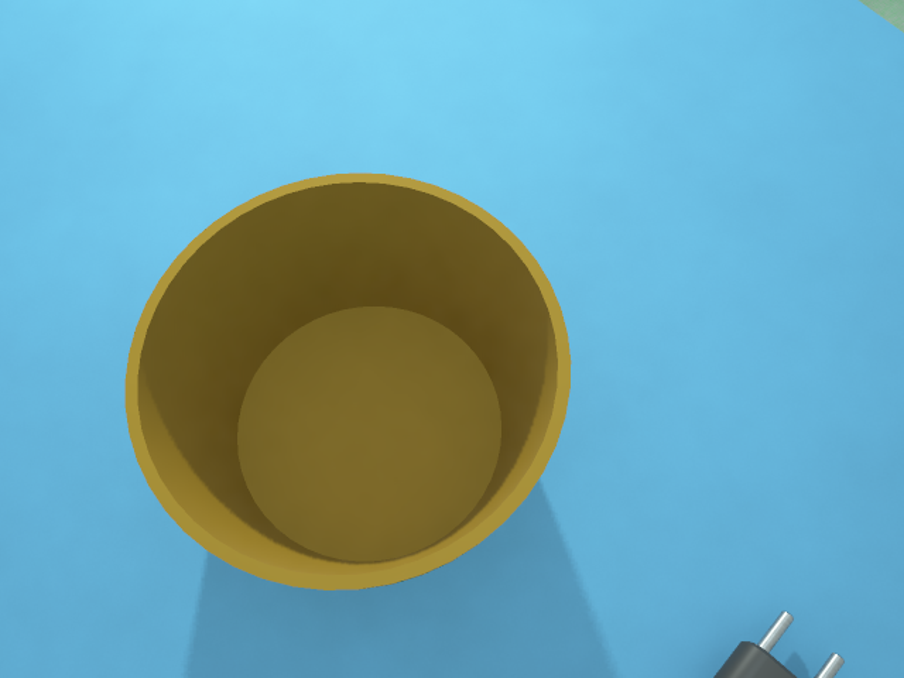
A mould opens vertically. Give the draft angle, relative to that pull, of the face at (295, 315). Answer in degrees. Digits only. 14
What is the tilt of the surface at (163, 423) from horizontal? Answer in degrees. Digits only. 81
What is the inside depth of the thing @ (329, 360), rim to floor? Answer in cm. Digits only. 7.0
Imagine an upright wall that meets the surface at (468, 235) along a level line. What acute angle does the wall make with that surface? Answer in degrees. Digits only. 8
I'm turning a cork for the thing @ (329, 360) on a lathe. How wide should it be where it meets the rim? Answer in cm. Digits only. 13.2
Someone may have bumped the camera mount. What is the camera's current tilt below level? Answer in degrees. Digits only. 66
